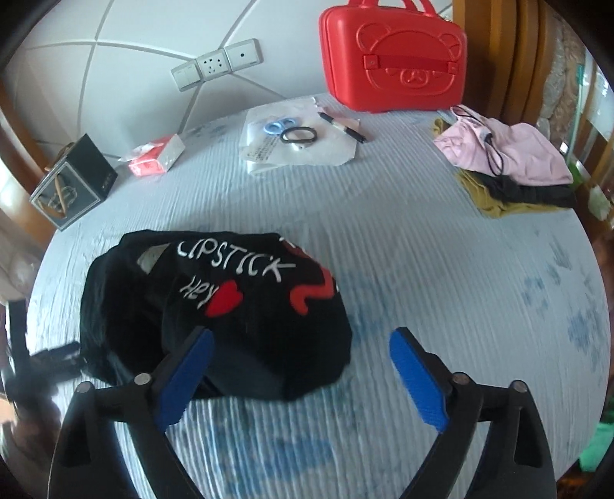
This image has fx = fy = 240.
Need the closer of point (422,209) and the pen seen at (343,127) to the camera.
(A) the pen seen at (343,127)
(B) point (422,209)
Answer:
B
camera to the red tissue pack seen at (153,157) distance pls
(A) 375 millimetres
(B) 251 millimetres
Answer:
A
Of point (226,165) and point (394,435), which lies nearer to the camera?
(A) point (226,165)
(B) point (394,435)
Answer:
B
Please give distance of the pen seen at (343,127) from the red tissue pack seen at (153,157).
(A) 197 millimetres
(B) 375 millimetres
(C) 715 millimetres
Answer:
B
